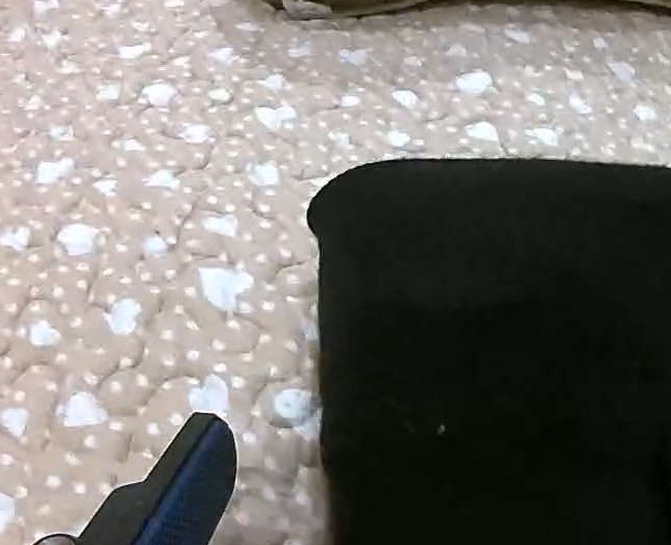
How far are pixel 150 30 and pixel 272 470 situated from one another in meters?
0.246

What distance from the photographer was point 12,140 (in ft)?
0.800

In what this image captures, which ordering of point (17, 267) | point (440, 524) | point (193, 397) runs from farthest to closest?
point (17, 267) → point (193, 397) → point (440, 524)

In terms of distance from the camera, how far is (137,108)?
261 mm

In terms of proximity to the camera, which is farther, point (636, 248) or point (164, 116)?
point (164, 116)

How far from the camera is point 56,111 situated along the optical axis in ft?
0.848

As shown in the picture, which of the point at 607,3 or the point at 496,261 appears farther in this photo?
the point at 607,3

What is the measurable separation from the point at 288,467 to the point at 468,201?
0.261ft

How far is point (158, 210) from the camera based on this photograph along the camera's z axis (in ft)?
0.713

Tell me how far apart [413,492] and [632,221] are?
0.084m

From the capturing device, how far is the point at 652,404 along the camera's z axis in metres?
0.110

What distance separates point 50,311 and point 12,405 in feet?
0.108

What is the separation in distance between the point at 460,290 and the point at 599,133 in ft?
0.563

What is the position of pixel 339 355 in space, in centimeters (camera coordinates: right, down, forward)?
(0.1, 1.6, 12.2)

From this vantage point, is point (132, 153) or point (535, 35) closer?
point (132, 153)

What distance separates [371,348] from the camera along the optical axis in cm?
12.0

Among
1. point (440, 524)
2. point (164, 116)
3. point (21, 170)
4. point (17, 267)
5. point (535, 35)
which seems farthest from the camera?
point (535, 35)

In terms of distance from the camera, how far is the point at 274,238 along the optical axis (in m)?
0.210

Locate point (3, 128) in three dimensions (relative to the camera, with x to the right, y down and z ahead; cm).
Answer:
(-15.0, -6.2, 25.1)

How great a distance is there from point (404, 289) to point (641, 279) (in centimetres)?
5.3

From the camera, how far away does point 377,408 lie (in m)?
0.112

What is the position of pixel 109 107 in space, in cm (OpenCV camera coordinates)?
(-10.1, -7.0, 26.1)

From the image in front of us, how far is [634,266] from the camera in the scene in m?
0.130
